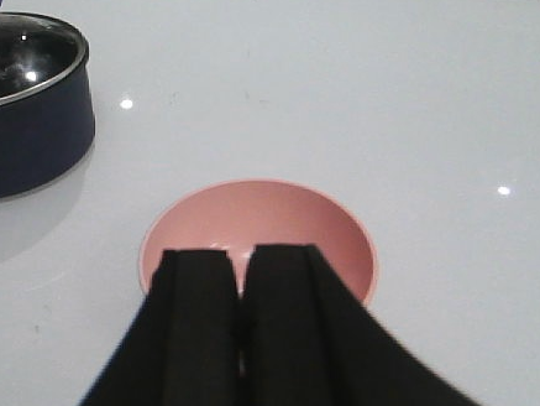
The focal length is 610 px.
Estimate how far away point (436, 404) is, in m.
0.070
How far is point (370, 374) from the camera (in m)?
0.076
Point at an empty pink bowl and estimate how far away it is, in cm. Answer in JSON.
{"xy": [261, 229], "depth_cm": 40.4}
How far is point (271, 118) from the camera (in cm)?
57.4
